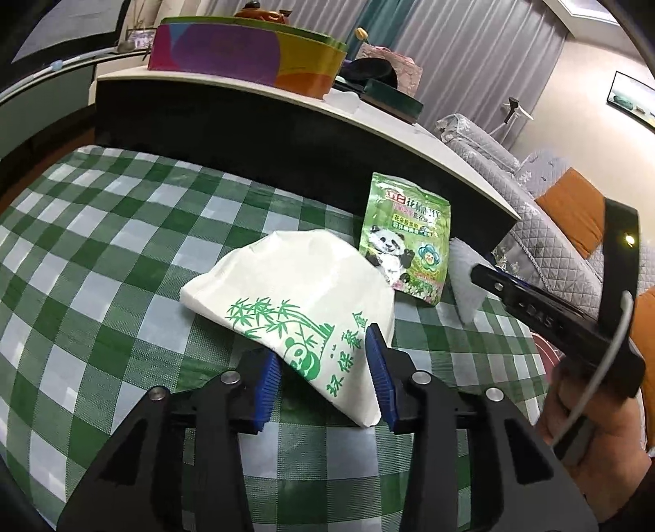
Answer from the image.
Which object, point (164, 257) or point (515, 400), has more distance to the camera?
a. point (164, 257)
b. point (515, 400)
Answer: b.
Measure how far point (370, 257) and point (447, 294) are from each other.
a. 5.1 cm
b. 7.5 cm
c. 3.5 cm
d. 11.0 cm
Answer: d.
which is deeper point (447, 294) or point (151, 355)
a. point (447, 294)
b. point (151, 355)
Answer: a.
